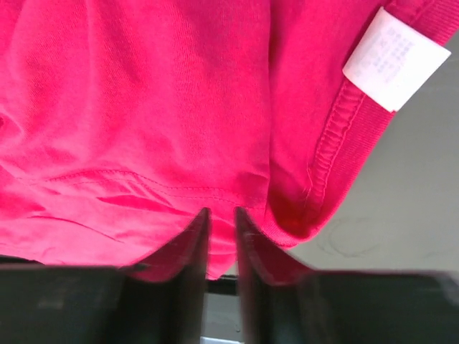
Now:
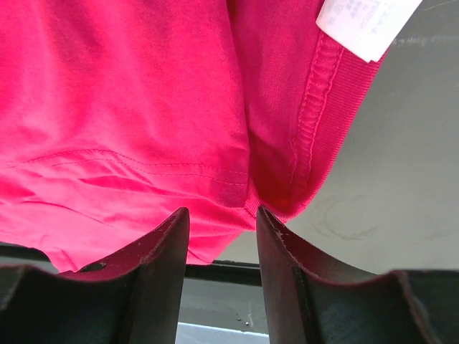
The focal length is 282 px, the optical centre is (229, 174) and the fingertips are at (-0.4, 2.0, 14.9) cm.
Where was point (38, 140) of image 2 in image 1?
[65, 161]
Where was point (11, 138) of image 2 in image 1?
[38, 158]
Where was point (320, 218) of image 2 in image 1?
[325, 238]
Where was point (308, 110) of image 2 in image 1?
[326, 144]
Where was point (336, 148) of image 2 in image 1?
[351, 180]
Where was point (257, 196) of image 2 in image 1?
[273, 220]
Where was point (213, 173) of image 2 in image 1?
[233, 197]
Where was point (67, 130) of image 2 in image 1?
[95, 153]
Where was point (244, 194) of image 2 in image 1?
[261, 218]
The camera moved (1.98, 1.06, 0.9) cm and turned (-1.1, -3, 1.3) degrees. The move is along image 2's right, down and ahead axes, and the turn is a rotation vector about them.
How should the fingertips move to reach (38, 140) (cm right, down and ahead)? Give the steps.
Match in image 1: (65, 161)
Lens distortion: small
Without the rotation = (65, 161) rotated by (1.1, 3, -1.3) degrees = (84, 159)
Shift in x = 84 - 38 = 46 px
Pixels from centre = 84 - 229 = -145 px
Depth = (focal length × move right - pixels from centre × move ahead) / shift = (282 × 1.98 - (-145) × 0.9) / 46 = (558.36 - (-130.5)) / 46 = 688.86 / 46 = 15.0 cm
Right of the camera = (x - centre x) × depth / focal length = (38 - 229) × 15.0 / 282 = -10.2 cm
Down from the camera = (y - centre y) × depth / focal length = (140 - 174) × 15.0 / 282 = -1.8 cm
Offset = (right, down, depth) - fingertips = (-10.2, -1.8, 15.0) - (-0.4, 2.0, 14.9) = (-9.8, -3.8, 0.1) cm
Between the fingers? no
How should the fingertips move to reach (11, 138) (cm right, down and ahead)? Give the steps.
Match in image 1: (38, 158)
Lens distortion: small
Without the rotation = (38, 158) rotated by (1.1, 3, -1.3) degrees = (58, 157)
Shift in x = 58 - 11 = 47 px
Pixels from centre = 58 - 229 = -171 px
Depth = (focal length × move right - pixels from centre × move ahead) / shift = (282 × 1.98 - (-171) × 0.9) / 47 = (558.36 - (-153.9)) / 47 = 712.26 / 47 = 15.2 cm
Right of the camera = (x - centre x) × depth / focal length = (11 - 229) × 15.2 / 282 = -11.8 cm
Down from the camera = (y - centre y) × depth / focal length = (138 - 174) × 15.2 / 282 = -1.9 cm
Offset = (right, down, depth) - fingertips = (-11.8, -1.9, 15.2) - (-0.4, 2.0, 14.9) = (-11.4, -3.9, 0.3) cm
Between the fingers? no
